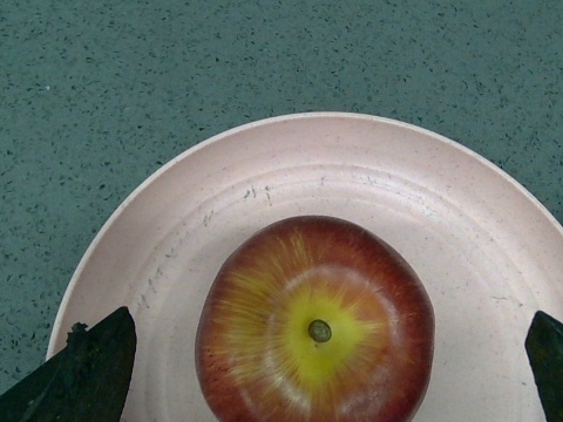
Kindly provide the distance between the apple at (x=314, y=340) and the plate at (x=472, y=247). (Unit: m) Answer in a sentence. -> Taking depth into account, the apple at (x=314, y=340) and the plate at (x=472, y=247) are 0.119 metres apart.
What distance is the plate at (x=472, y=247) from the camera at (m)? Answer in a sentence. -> Relative to the camera, the plate at (x=472, y=247) sits at a depth of 0.217 metres.
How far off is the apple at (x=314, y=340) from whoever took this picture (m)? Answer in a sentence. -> The camera's distance to the apple at (x=314, y=340) comes out to 0.130 metres.
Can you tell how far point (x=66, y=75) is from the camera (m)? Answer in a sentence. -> Measured from the camera, point (x=66, y=75) is 0.255 metres away.
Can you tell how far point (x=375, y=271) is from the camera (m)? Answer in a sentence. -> The depth of point (x=375, y=271) is 0.137 metres.
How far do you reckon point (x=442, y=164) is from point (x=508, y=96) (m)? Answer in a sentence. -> The distance from point (x=442, y=164) to point (x=508, y=96) is 0.087 metres.
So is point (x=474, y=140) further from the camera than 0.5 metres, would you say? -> no
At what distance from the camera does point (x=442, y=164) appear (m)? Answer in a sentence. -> Point (x=442, y=164) lies at roughly 0.218 metres from the camera.
